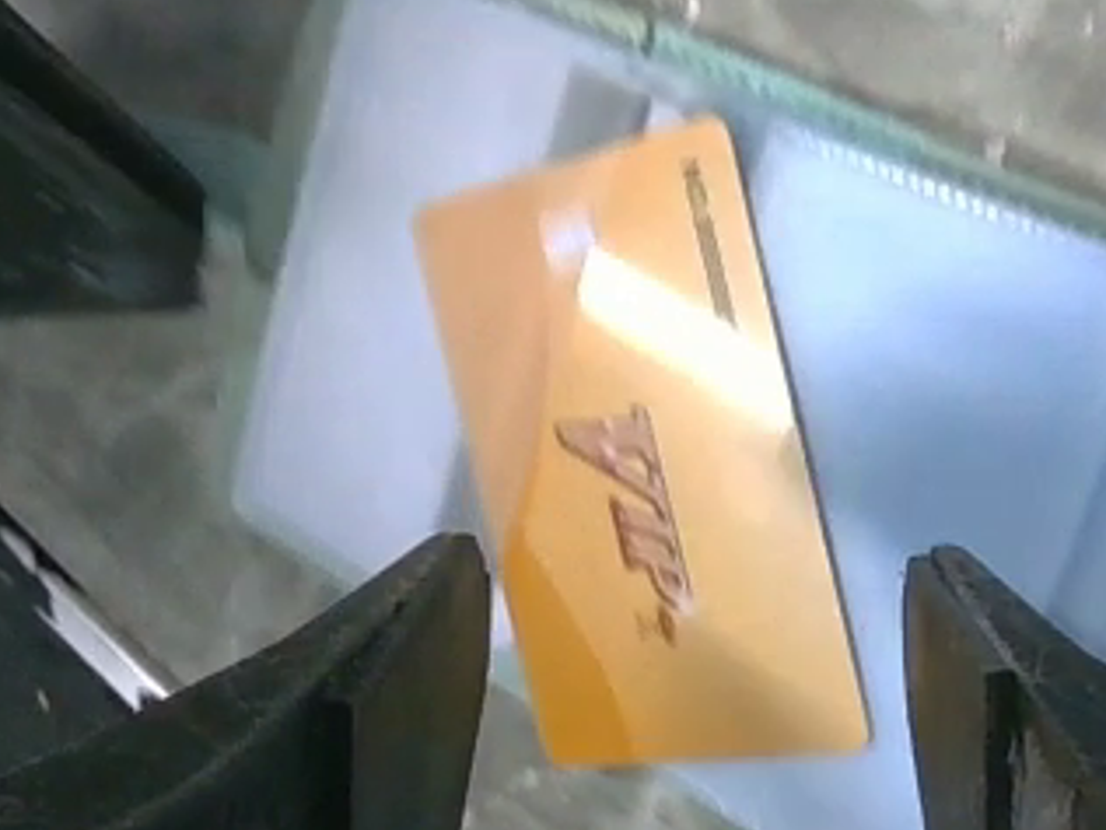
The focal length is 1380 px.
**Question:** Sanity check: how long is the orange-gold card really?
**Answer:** 8.6 cm

